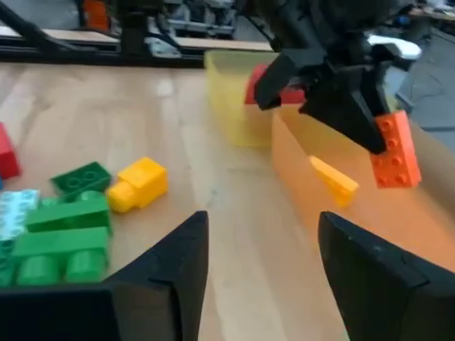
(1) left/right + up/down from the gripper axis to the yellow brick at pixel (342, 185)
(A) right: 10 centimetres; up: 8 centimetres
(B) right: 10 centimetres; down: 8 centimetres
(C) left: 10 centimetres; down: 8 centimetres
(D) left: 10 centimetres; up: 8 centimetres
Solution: B
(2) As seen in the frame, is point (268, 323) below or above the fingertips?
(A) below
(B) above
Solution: A
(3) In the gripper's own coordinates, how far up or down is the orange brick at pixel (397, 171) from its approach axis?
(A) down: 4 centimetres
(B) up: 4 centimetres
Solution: A
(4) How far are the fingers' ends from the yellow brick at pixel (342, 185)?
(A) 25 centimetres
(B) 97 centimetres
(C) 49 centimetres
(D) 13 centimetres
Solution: A
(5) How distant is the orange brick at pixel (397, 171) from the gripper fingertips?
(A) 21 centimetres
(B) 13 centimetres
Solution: A
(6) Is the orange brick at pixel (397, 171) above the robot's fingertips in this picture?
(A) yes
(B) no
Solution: A
